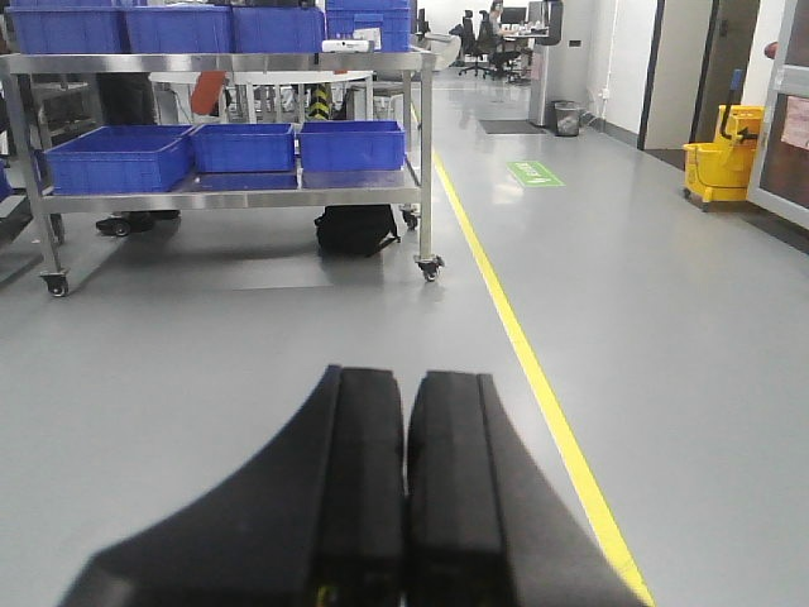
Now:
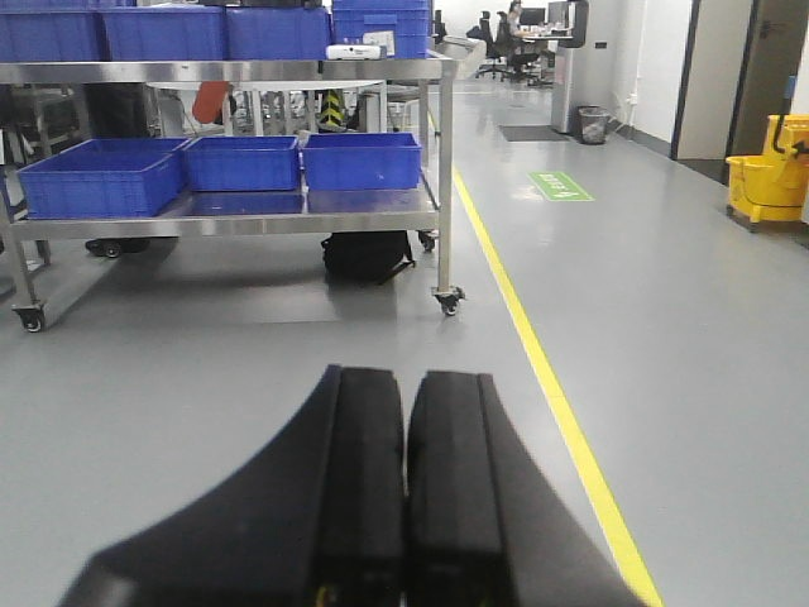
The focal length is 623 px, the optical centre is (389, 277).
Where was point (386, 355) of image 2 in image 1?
[374, 314]
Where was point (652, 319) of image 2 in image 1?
[609, 283]
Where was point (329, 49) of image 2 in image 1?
[323, 43]
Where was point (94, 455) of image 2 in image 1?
[125, 390]
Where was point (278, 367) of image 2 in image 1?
[280, 322]
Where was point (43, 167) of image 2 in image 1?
[65, 149]
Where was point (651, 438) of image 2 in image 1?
[599, 373]
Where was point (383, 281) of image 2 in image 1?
[371, 254]
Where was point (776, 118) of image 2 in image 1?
[724, 107]
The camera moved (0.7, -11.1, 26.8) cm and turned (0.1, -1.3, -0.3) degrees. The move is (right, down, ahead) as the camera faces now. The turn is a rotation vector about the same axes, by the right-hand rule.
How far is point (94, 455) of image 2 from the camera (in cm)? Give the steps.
Same point in image 1: (125, 390)
Lens distortion: small
Corrected for the turn = (125, 390) rotated by (-0.1, 1.3, 0.3) degrees = (141, 389)
Shift in y = 389 - 455 = -66 px
Pixels from centre = 389 - 277 = 112 px
Depth = (focal length × move down - pixels from centre × move ahead) / shift = (623 × (-11.1) - 112 × 26.8) / (-66) = (-6915.3 - 3001.6) / (-66) = -9916.9 / (-66) = 150.3 cm
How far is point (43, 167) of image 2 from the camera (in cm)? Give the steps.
Same point in image 1: (65, 149)
Lens distortion: small
Corrected for the turn = (65, 149) rotated by (-0.1, 1.3, 0.3) degrees = (84, 150)
Shift in x = 84 - 43 = 41 px
Pixels from centre = 84 - 389 = -305 px
Depth = (focal length × move right - pixels from centre × move ahead) / shift = (623 × 0.7 - (-305) × 26.8) / 41 = (436.1 - (-8174)) / 41 = 8610.1 / 41 = 210.0 cm
